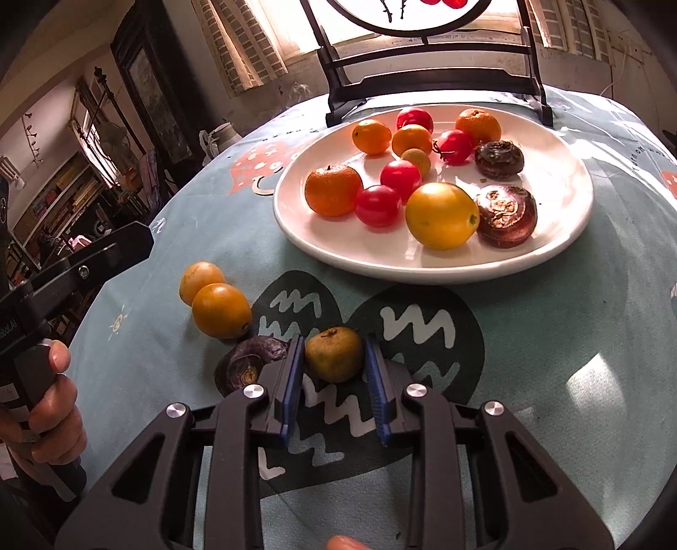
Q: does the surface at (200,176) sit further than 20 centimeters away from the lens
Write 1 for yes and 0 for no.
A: 1
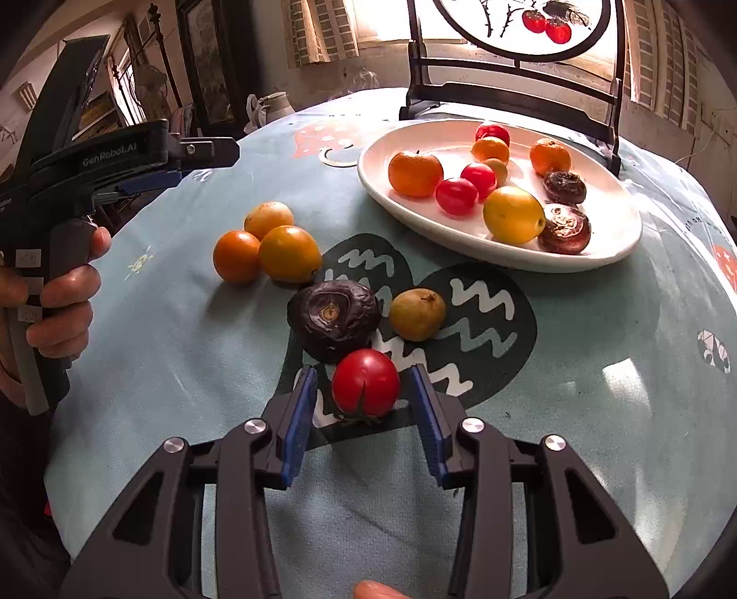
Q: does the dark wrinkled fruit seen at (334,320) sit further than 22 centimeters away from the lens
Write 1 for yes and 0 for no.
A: 0
